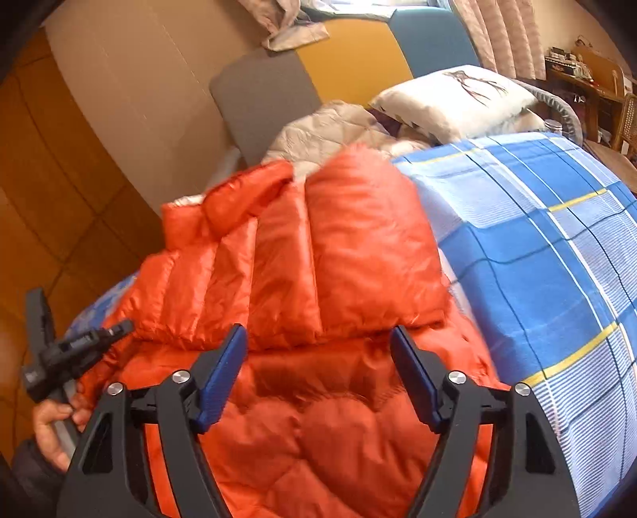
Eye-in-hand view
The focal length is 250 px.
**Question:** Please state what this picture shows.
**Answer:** The picture shows an orange-red puffy jacket lying on a bed, with dark gripper jaws in front of it and a hand holding a device at the left.

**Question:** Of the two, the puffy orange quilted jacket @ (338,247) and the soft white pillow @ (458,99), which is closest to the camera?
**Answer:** the puffy orange quilted jacket

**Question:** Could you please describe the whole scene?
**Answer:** The scene is a bedroom viewed through a wide-angle lens, with a bright orange-red puffy jacket spread across a bed with blue plaid bedding. A white pillow with a dark branch-like design rests near a headboard with grey, yellow and blue sections. Dark gripper jaws extend from the bottom edge, and a hand grips a black device at the left.

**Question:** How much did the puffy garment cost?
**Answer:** The price of the garment cannot be determined from the photo.

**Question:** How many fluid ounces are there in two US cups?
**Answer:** 16 fluid ounces.

